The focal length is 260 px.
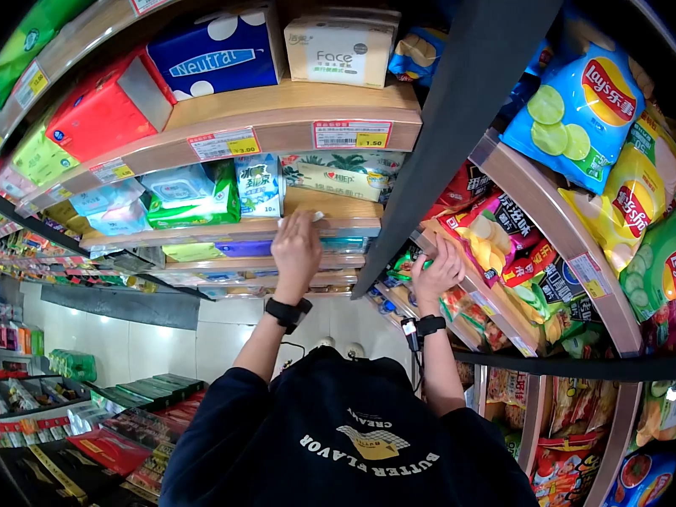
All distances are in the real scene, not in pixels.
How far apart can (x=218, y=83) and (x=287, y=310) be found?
329 mm

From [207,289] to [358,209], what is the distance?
0.980 meters

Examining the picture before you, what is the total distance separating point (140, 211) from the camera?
389 mm

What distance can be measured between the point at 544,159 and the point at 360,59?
195mm

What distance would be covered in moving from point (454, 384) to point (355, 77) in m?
0.453

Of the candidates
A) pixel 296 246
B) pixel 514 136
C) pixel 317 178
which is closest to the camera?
pixel 514 136

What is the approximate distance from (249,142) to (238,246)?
43.5 cm

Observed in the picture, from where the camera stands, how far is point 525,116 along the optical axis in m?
0.162

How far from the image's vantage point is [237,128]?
0.657 feet

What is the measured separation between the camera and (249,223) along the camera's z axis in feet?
1.509

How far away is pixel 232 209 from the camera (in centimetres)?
41.8

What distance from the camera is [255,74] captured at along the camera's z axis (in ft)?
0.707

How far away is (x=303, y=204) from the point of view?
0.473 m

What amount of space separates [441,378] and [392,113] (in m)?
0.386

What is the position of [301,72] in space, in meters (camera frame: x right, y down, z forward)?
(-0.038, -0.189, 0.222)

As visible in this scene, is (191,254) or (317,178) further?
(191,254)

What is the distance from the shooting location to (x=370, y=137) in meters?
0.226

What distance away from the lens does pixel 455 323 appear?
618mm

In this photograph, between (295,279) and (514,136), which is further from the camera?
(295,279)

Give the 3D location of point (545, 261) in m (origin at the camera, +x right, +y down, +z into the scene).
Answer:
(0.329, 0.011, 0.317)

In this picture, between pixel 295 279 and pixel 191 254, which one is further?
pixel 191 254

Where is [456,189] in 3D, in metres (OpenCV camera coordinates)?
(0.181, -0.098, 0.361)

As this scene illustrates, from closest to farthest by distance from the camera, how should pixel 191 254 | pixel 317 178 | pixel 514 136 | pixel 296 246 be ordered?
pixel 514 136 < pixel 296 246 < pixel 317 178 < pixel 191 254
